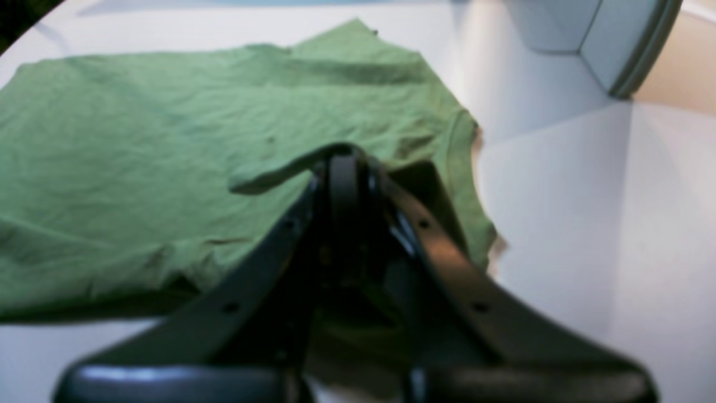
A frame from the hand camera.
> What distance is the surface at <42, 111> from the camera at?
Around 0.385 m.
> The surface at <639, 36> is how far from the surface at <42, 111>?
Around 0.693 m.
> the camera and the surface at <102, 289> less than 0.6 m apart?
Yes.
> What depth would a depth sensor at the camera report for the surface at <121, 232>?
Around 0.262 m.
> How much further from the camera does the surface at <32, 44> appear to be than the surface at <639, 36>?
Around 0.218 m.
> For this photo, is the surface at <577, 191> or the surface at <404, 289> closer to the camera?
The surface at <404, 289>.
